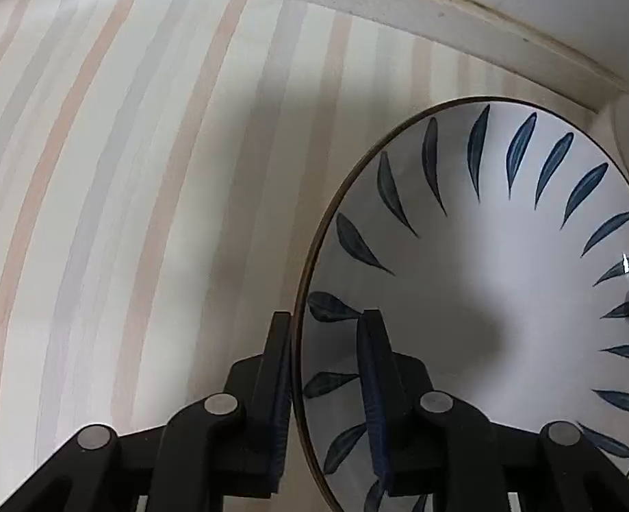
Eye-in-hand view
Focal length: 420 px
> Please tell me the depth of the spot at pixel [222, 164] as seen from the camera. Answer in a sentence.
The camera sees the spot at pixel [222, 164] at a depth of 244 millimetres.
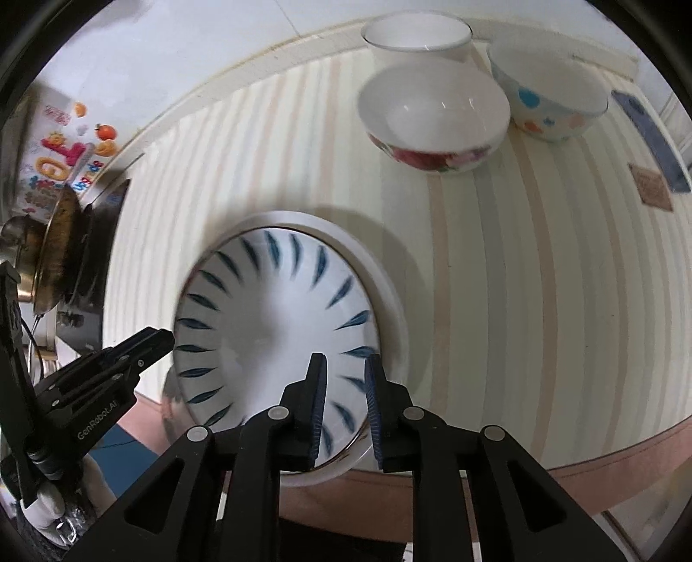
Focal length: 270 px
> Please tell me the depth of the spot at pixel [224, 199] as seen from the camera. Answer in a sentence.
The camera sees the spot at pixel [224, 199] at a depth of 268 millimetres.
